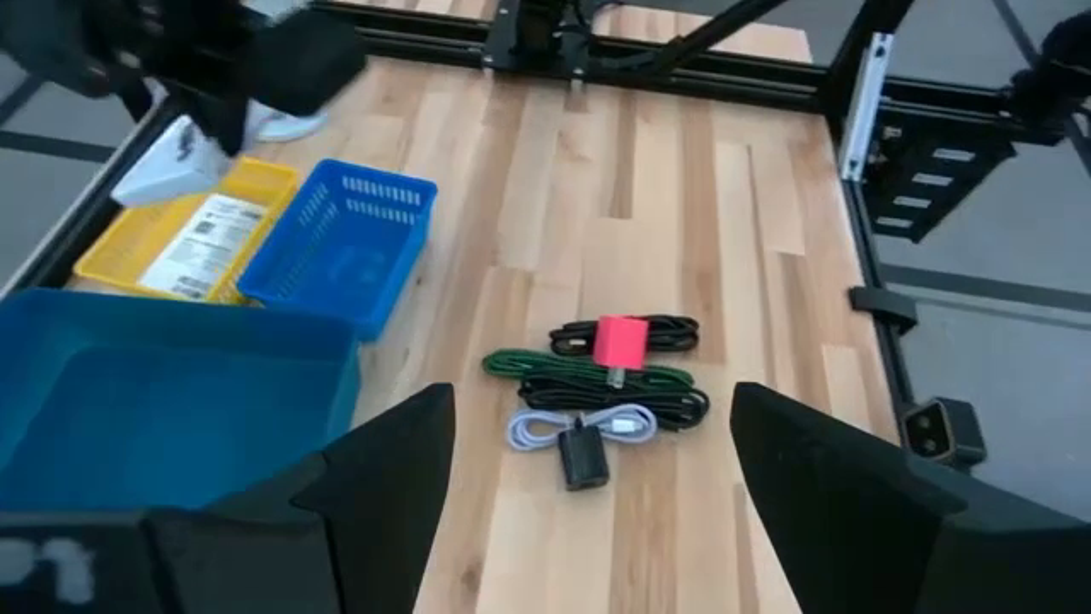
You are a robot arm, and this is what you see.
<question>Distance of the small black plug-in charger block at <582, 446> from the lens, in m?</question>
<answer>0.40 m</answer>
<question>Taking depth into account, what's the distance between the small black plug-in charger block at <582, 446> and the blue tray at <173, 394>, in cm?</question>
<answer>32 cm</answer>
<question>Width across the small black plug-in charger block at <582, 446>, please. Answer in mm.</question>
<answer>32 mm</answer>
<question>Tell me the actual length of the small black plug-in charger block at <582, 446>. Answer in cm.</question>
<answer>5 cm</answer>
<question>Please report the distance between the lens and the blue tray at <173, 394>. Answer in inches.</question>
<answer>17 in</answer>
